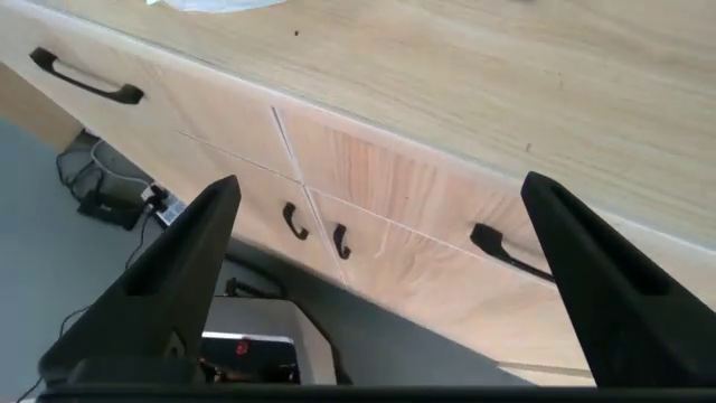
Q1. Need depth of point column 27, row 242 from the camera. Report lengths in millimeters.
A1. The depth is 1031 mm.

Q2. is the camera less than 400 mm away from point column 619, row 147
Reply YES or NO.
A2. YES.

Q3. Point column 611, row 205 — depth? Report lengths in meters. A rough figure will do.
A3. I'd say 0.19 m.

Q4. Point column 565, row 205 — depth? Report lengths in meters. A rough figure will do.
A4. Its depth is about 0.10 m.

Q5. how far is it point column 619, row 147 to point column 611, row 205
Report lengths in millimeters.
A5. I'd say 38 mm.

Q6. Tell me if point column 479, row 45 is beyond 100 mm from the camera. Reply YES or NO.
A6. YES.

